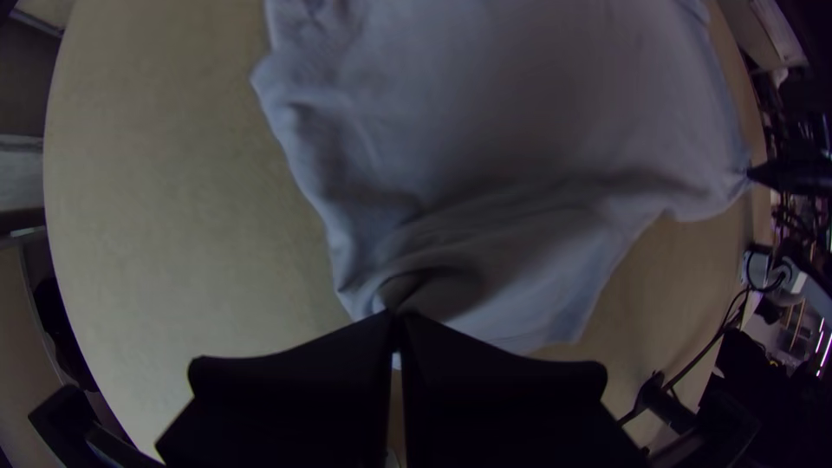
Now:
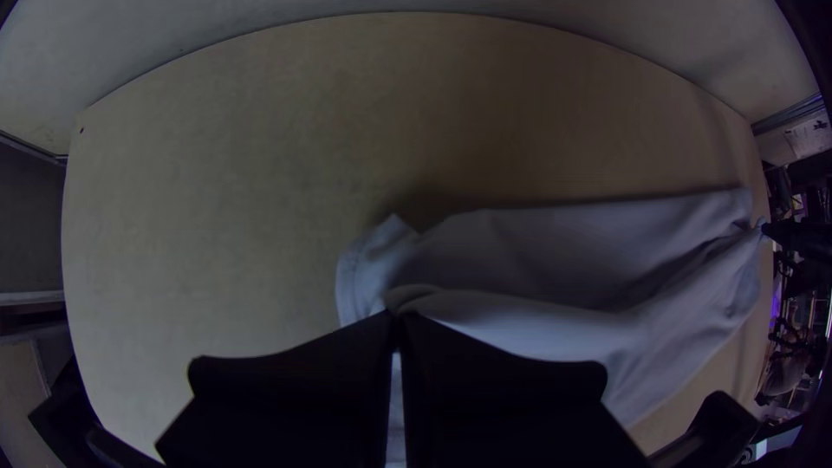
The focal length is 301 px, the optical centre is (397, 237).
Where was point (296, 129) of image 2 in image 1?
out of view
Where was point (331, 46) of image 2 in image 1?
out of view
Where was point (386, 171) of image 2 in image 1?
out of view
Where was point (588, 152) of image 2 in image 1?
out of view
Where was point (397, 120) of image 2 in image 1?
out of view
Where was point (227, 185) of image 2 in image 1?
out of view
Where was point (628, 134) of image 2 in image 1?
out of view
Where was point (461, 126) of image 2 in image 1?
out of view
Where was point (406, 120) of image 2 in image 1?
out of view
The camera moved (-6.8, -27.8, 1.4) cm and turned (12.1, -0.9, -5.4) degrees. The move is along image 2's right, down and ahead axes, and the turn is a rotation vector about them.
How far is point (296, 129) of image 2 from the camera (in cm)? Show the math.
Match in image 1: out of view, so can't triangulate
Depth ≈ 17.5 cm
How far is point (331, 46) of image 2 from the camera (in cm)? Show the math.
Match in image 1: out of view, so can't triangulate
Depth ≈ 18.2 cm
